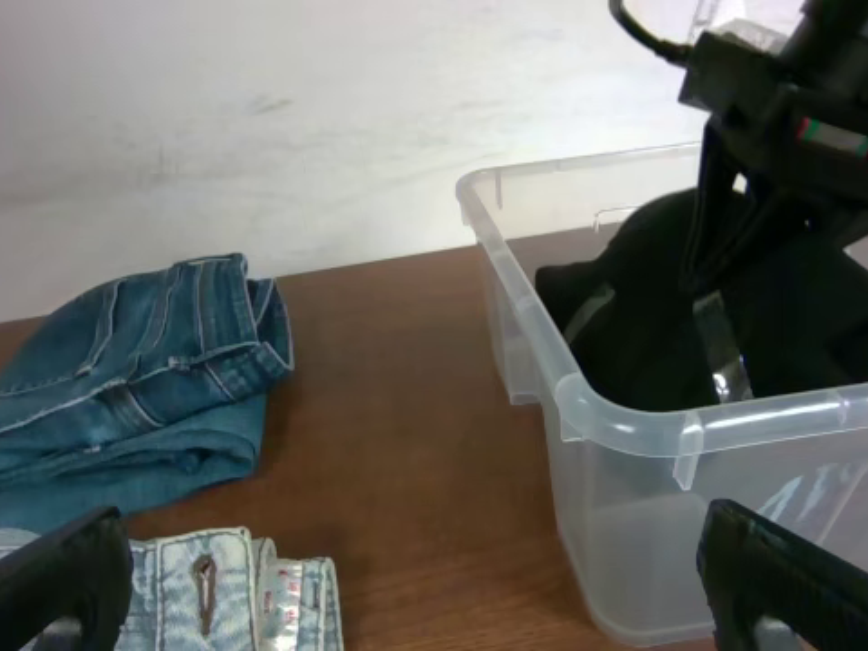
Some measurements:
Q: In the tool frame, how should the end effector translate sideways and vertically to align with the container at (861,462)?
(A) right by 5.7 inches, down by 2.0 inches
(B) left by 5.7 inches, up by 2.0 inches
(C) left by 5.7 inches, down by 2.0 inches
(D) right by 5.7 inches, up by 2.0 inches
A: A
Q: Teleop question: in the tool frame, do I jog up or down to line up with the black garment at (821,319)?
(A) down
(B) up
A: A
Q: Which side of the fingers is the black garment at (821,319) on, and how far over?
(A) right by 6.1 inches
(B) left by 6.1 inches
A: A
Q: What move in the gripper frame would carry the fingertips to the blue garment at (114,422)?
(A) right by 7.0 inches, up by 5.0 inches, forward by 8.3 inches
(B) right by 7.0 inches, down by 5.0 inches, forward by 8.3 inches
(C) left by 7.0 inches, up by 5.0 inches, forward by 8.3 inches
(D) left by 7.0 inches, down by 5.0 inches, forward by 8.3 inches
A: D
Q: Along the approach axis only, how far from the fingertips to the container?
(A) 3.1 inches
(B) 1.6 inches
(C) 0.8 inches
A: A
